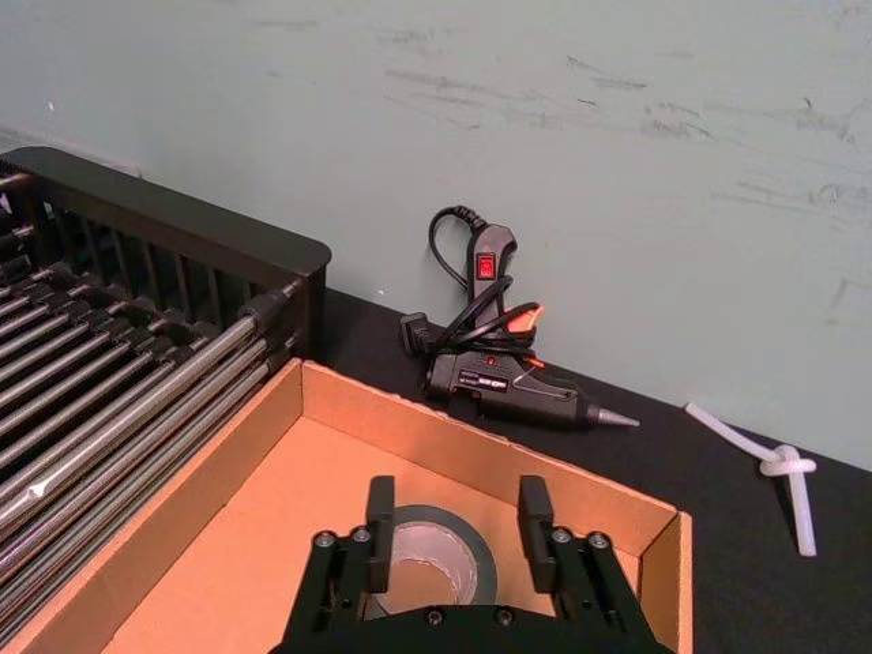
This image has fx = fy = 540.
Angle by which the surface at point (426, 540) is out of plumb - 3 degrees
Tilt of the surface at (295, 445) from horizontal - 1 degree
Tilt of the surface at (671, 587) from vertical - 7 degrees
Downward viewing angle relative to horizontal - 37 degrees
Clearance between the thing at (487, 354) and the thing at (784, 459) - 3 centimetres
